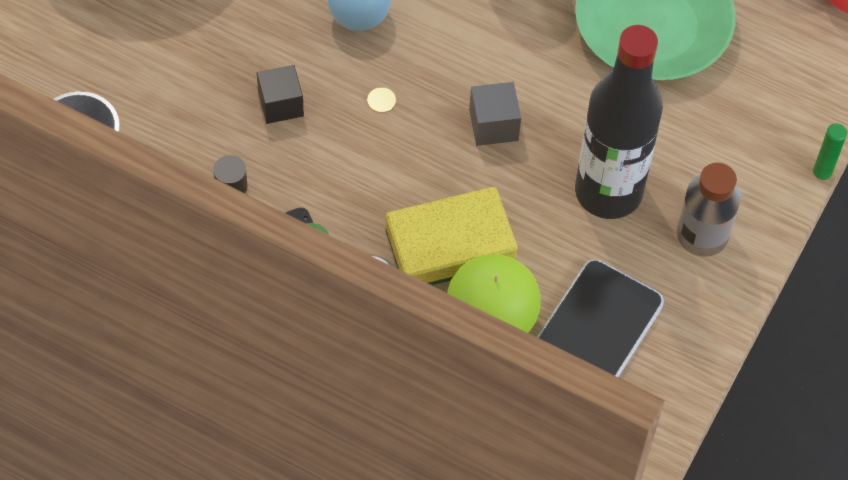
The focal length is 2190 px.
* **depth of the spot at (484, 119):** 1.90 m
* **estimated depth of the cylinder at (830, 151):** 1.88 m
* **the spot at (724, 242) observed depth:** 1.87 m
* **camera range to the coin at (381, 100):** 1.94 m
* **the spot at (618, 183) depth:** 1.84 m
